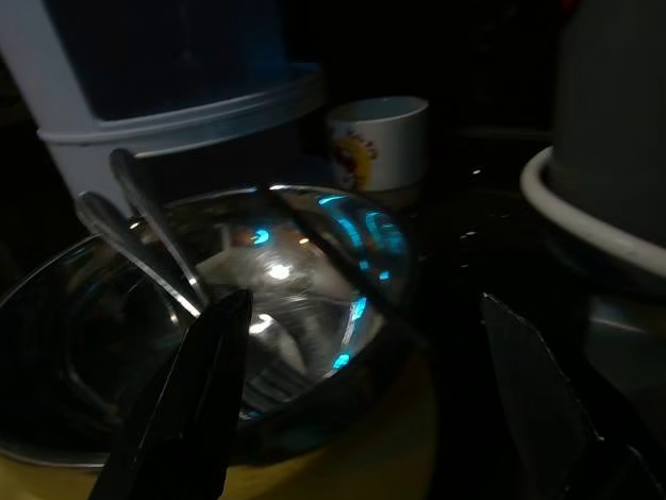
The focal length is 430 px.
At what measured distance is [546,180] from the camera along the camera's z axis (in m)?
0.27

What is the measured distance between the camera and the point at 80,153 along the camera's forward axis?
0.29 metres

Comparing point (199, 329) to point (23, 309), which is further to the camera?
point (23, 309)

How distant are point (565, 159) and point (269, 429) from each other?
0.738 ft

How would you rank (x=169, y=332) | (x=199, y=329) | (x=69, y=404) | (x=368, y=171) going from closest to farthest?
(x=199, y=329) < (x=69, y=404) < (x=169, y=332) < (x=368, y=171)

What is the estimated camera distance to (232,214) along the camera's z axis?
224mm

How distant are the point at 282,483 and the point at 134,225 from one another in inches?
5.91

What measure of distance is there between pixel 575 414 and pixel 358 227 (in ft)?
0.43

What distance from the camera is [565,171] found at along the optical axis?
244 millimetres

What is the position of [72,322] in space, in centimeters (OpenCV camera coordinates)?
(-11.2, 3.1, 18.0)

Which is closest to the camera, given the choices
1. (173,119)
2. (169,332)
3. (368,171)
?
(169,332)

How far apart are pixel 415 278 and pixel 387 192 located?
213 mm

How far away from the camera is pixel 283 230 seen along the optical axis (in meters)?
0.21

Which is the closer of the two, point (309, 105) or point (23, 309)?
point (23, 309)

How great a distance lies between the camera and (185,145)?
0.913ft

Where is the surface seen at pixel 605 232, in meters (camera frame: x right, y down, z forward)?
(0.127, -0.008, 0.193)

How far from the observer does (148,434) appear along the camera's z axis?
2.51 inches

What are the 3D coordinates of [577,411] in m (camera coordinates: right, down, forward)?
(0.040, 0.027, 0.069)

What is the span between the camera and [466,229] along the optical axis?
322 mm

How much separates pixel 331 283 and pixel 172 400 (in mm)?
131

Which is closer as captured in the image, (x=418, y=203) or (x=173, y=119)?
(x=173, y=119)

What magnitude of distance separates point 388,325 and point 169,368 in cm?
7.4

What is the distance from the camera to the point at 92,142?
0.28 metres
